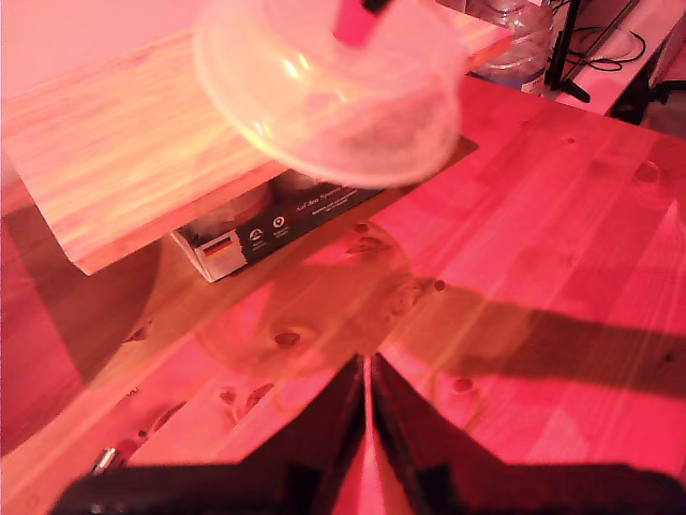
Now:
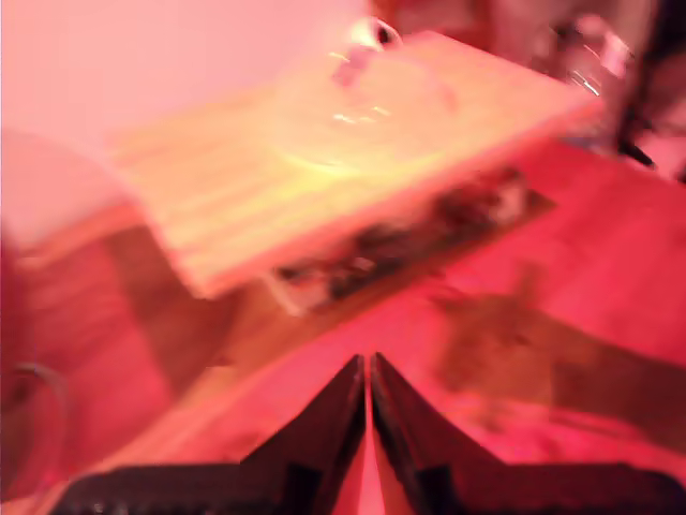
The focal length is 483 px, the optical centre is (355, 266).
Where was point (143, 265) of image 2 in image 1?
[49, 241]
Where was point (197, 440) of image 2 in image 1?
[112, 417]
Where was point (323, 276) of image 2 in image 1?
[234, 238]
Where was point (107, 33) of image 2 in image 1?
out of view
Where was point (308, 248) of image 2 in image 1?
[201, 211]
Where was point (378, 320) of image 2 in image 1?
[298, 278]
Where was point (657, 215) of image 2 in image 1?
[574, 148]
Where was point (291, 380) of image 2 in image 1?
[208, 347]
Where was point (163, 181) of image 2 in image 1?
[43, 150]
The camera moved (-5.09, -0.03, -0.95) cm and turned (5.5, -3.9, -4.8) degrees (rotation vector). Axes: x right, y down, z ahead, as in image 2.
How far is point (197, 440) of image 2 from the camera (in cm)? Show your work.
In image 1: (112, 417)
Lens distortion: small
Without the rotation = (112, 417) rotated by (-5.5, 3.9, 4.8) degrees = (131, 444)
Disparity in x = 131 - 197 = -66 px
Pixels from centre = 131 - 355 = -224 px
Depth = (focal length * move right - pixels from centre * move ahead) / disparity = (483 * (-5.09) - (-224) * (-0.95)) / (-66) = (-2458.47 - 212.8) / (-66) = -2671.27 / (-66) = 40.5 cm
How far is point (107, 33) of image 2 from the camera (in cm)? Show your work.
In image 1: out of view, so can't triangulate
Depth by eye ≈ 57.9 cm
